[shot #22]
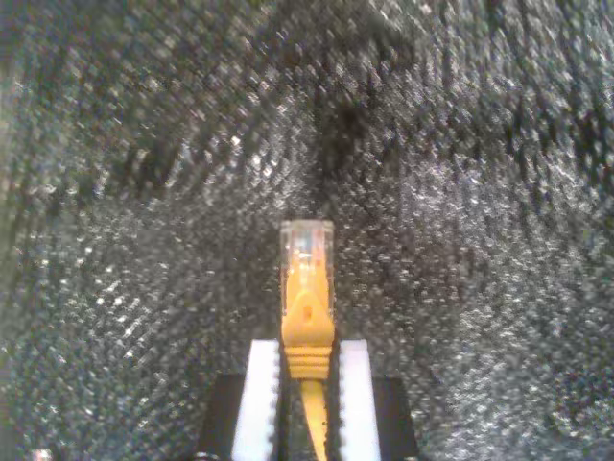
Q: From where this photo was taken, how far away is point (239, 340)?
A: 13.8 inches
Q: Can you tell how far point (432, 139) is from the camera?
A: 13.3 inches
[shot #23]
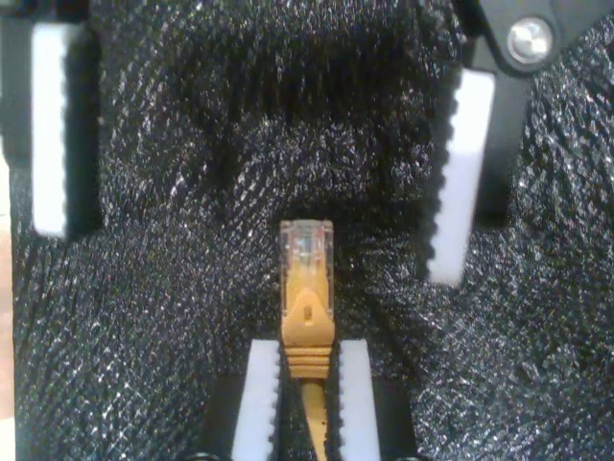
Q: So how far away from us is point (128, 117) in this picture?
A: 16.4 inches
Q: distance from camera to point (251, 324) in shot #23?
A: 15.5 inches
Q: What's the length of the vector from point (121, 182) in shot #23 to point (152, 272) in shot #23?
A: 2.6 inches
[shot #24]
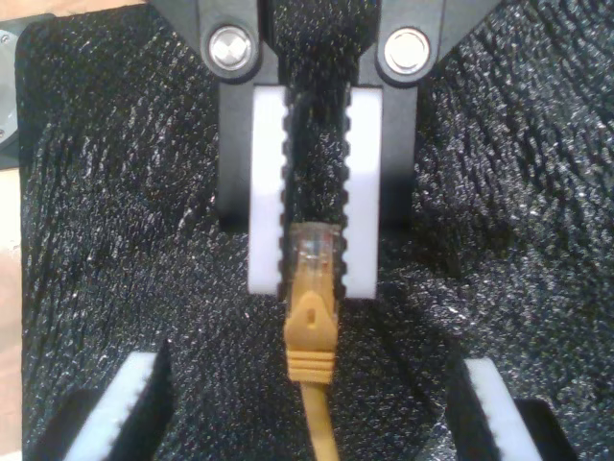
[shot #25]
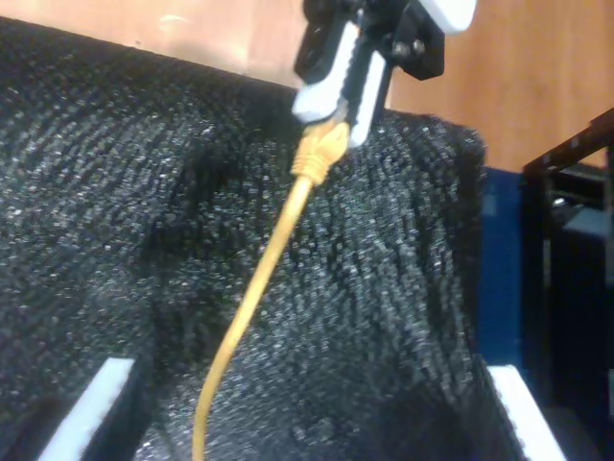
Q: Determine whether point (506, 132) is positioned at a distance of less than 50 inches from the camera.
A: No
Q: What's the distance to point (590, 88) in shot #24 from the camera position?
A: 15.2 inches
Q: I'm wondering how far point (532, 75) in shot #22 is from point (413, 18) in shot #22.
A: 2.9 inches
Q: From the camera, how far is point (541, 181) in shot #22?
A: 13.1 inches
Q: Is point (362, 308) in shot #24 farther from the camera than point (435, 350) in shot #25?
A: No
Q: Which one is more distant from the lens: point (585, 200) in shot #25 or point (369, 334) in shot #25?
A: Point (585, 200) in shot #25
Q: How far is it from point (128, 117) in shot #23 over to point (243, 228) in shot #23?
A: 4.6 inches
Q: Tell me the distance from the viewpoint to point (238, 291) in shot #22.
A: 13.9 inches
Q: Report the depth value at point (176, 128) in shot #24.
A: 16.5 inches
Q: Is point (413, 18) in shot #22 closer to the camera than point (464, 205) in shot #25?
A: Yes
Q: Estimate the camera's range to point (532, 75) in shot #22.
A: 13.0 inches
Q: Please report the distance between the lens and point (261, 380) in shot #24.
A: 15.2 inches
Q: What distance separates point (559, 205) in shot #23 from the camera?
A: 15.1 inches
